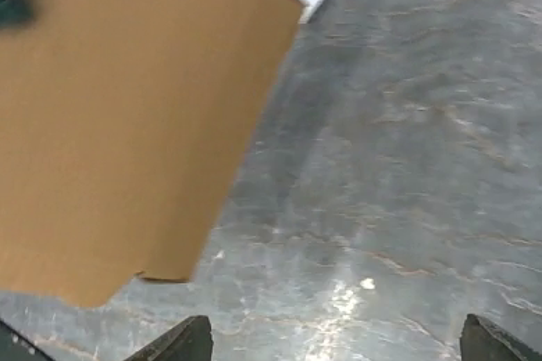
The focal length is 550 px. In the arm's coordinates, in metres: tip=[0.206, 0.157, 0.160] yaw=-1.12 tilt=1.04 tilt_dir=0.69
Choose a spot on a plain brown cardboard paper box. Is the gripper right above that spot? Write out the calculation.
Plain brown cardboard paper box: pixel (74, 143)
Where the gripper would land: (440, 326)
Gap right in the picture ≈ -0.095 m
Gap up in the picture ≈ 0.065 m
Picture right, in the arm's axes = (cos(yaw), sin(yaw)) = (cos(-1.12), sin(-1.12)) = (0.436, -0.900)
Picture up, in the arm's axes = (-sin(yaw), cos(yaw)) = (0.900, 0.436)
Move = gap right * picture right + gap up * picture up = -0.095 * (0.436, -0.900) + 0.065 * (0.900, 0.436) = (0.017, 0.114) m
New position = tip + move = (0.206, 0.157) + (0.017, 0.114) = (0.223, 0.271) m
Distance to move = sqrt(0.017^2 + 0.114^2) = 0.115 m
Lined up (within 0.02 m)? 0.115 >= 0.02, so no
